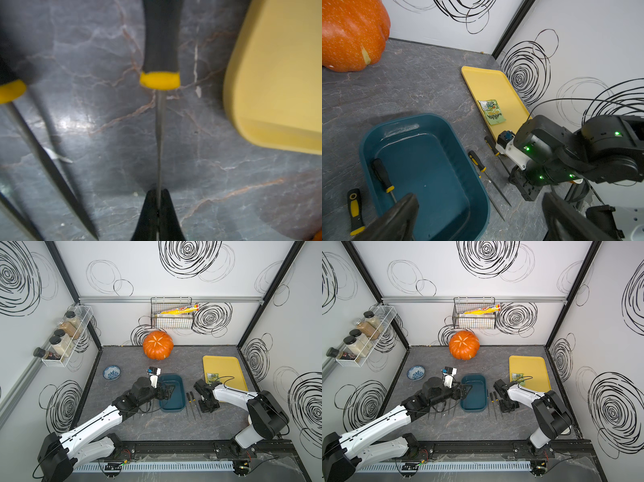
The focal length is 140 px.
> Compared with the surface at (496, 86), is the file seen at (382, 177) farther from the camera?
1. No
2. Yes
1
> I want to know how far the surface at (587, 90) is from the camera.
1. 38.1 centimetres
2. 25.5 centimetres
3. 85.3 centimetres
4. 57.0 centimetres
4
> I want to know how far the surface at (496, 86) is from the file seen at (382, 177).
1. 32.1 centimetres
2. 51.3 centimetres
3. 81.9 centimetres
2
> Tell me how far into the scene the surface at (591, 126) sits, measured from the camera.
1. 8.2 centimetres
2. 5.1 centimetres
3. 21.3 centimetres
4. 13.2 centimetres
3
> distance from the surface at (353, 216) to the surface at (611, 59)?
1. 346.5 centimetres
2. 39.3 centimetres
3. 81.2 centimetres
4. 167.7 centimetres
3
> So how far away from us is the surface at (511, 99) in this picture?
1. 135.7 centimetres
2. 62.8 centimetres
2
> Depth to the surface at (353, 216), please.
1. 19.8 centimetres
2. 41.0 centimetres
1
> From the camera, how far is the surface at (611, 59)?
1. 92.4 centimetres
2. 27.8 centimetres
3. 50.7 centimetres
4. 15.2 centimetres
3
